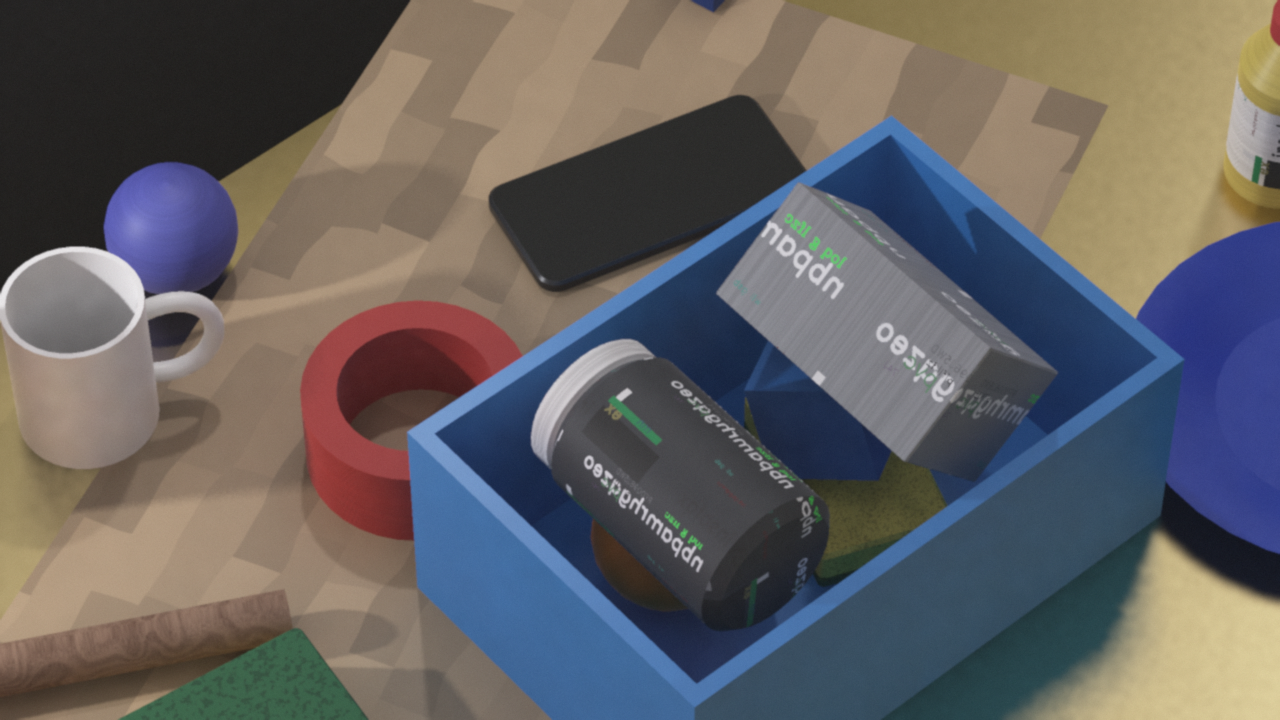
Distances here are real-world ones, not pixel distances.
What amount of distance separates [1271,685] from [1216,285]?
234 millimetres

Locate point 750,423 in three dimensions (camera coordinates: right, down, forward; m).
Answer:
(0.054, 0.031, 2.136)

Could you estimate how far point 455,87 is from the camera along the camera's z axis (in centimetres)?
230.0

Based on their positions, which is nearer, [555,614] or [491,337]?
[555,614]

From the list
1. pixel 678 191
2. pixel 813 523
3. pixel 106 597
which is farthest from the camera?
pixel 678 191

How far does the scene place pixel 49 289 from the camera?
6.993 ft

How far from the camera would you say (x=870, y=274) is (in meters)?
1.997

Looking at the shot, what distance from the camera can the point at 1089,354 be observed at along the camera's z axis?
2.078 metres

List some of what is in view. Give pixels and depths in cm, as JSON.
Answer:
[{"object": "phone", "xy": [643, 192], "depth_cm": 224.3}]

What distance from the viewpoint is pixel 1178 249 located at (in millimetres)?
2230

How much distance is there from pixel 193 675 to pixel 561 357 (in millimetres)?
230

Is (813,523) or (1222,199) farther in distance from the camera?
(1222,199)

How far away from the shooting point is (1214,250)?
2204 millimetres

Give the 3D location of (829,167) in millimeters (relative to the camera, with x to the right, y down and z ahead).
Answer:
(91, -92, 2104)

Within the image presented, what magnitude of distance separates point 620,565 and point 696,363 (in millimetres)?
133

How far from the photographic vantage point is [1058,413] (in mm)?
2131

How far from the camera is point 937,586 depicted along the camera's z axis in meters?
2.000

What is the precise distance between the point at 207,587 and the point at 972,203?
40.8 centimetres
